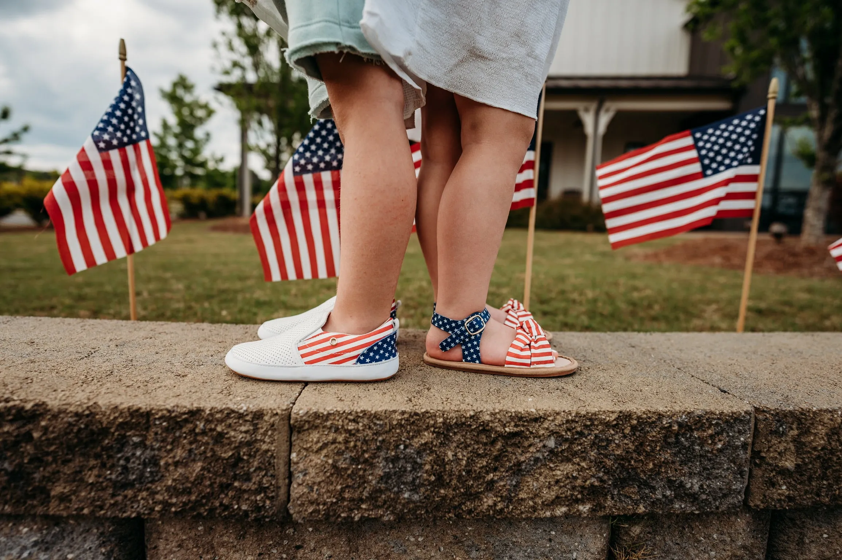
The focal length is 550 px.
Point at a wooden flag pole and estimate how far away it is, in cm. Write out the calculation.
Pixel: (128, 256)
Edge pixels: (120, 39), (133, 319)
Size in the image = sqrt((133 - 120)^2 + (319 - 39)^2) = 280 px
Physical size: about 42.0 cm
Distance from the camera = focal length * physical size / size in the image = 550 * 42.0 / 280 = 82.5 cm
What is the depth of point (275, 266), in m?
0.879
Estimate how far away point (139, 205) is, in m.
0.845
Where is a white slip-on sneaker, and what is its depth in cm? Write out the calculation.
Pixel: (319, 353)
Edge pixels: (225, 358), (396, 349)
Size in the image = sqrt((396 - 225)^2 + (358 - 349)^2) = 171 px
Physical size: about 15.3 cm
Distance from the camera = focal length * physical size / size in the image = 550 * 15.3 / 171 = 49.2 cm
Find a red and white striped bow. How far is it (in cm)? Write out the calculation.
Pixel: (530, 346)
Edge pixels: (516, 300), (534, 366)
Size in the image = sqrt((534 - 516)^2 + (366 - 300)^2) = 68 px
Physical size: about 6.8 cm
Distance from the camera = focal length * physical size / size in the image = 550 * 6.8 / 68 = 55.0 cm
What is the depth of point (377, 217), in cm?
47.2
